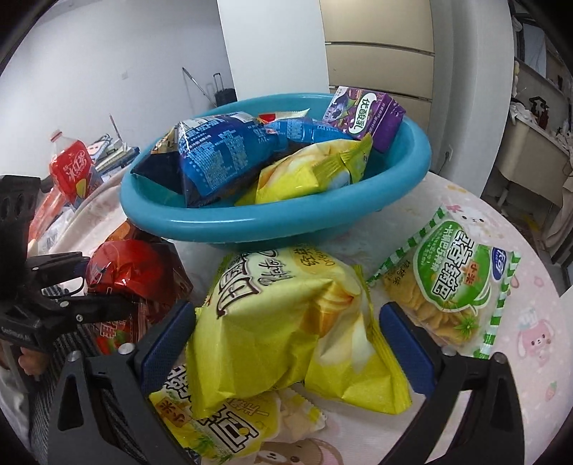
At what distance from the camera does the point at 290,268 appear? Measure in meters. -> 0.102 m
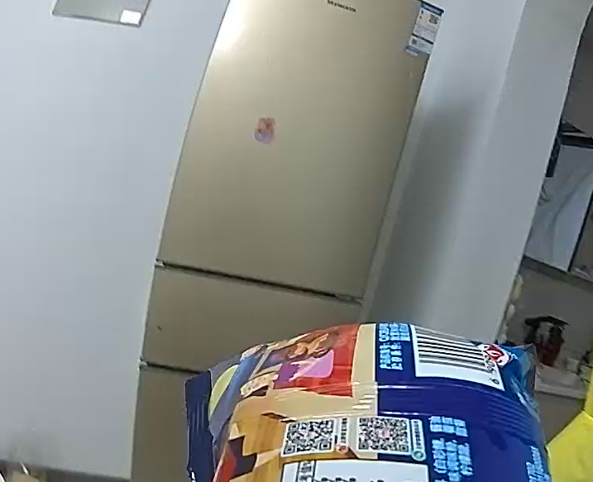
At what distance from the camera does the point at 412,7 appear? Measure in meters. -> 1.230 m
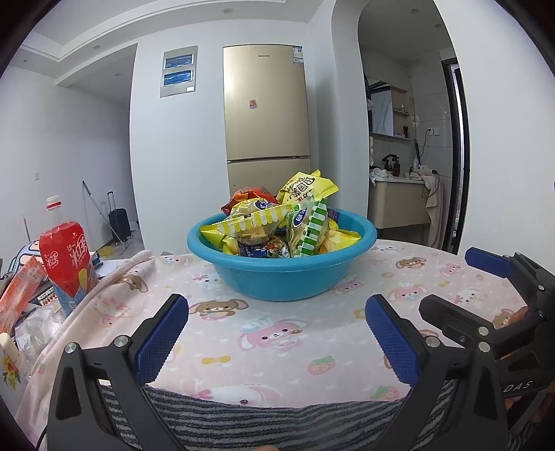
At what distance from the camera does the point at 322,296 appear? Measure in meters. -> 0.338 m
